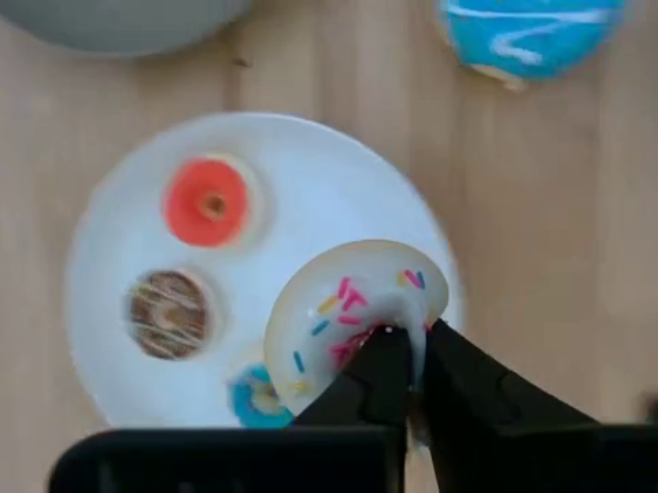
Operator: Which has the larger distance to the camera, pixel (40, 410) or the white plate located at (100, 247)? Reply in plain English.
Robot: Farther: pixel (40, 410)
Operator: How far back from the lens is pixel (410, 140)? Reply in plain English.
Robot: 23.6 centimetres.
Operator: Quick one: depth of pixel (78, 155)? Reply in plain English.
Robot: The camera is 26.7 centimetres from pixel (78, 155).
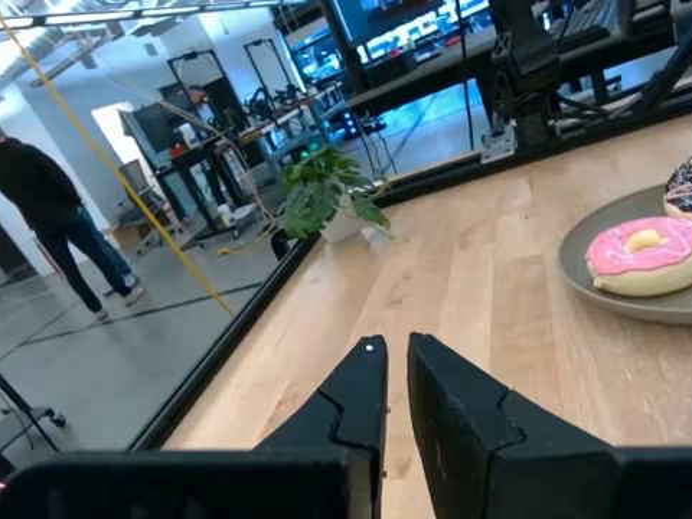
Operator: Which has the larger distance to the camera, pixel (485, 366) or pixel (413, 78)? Reply in plain English.
Robot: Farther: pixel (413, 78)
Operator: How far back from the lens is pixel (94, 427)? Reply in plain English.
Robot: 233.5 centimetres.
Operator: Quick one: depth of pixel (665, 286)? Reply in plain English.
Robot: The camera is 32.8 centimetres from pixel (665, 286).
